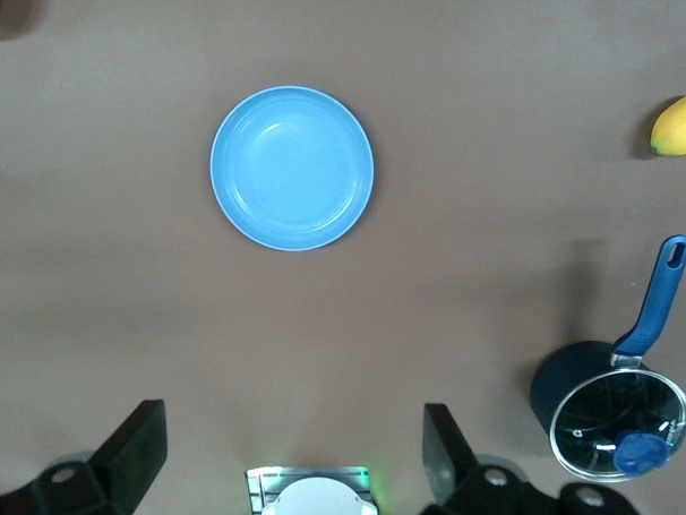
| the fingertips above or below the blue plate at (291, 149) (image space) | below |
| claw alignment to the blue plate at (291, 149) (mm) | 30 to the left and 143 up |
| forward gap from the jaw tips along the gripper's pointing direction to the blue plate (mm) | 395 |
